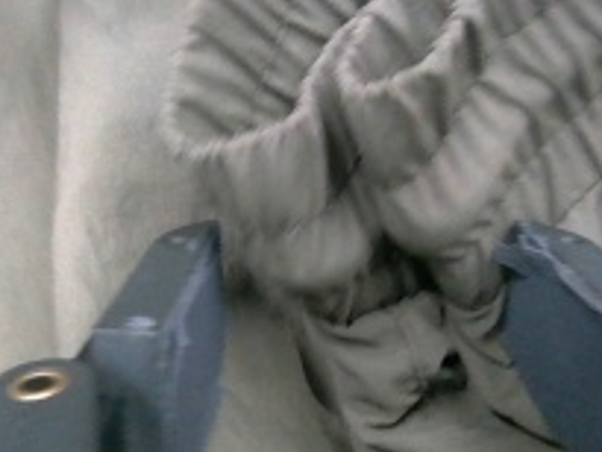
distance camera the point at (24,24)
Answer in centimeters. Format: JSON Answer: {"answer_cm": 16.7}
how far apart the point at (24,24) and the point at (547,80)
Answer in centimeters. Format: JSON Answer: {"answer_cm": 13.4}
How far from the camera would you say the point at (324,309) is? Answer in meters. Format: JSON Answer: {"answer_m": 0.098}
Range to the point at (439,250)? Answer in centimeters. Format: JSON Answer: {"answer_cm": 9.2}
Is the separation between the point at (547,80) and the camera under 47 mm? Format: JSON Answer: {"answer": false}
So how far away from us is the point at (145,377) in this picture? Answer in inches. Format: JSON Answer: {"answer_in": 2.7}
